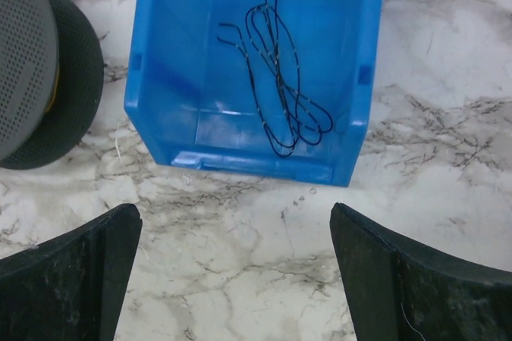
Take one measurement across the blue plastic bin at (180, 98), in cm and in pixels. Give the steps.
True size ≈ 15.0 cm
Opposite edges: (129, 59), (372, 87)
Size in pixels = √((372 − 129)² + (87 − 59)²) = 245 px
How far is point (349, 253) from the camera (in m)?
0.12
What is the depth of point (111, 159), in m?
0.34
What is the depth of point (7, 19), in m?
0.28
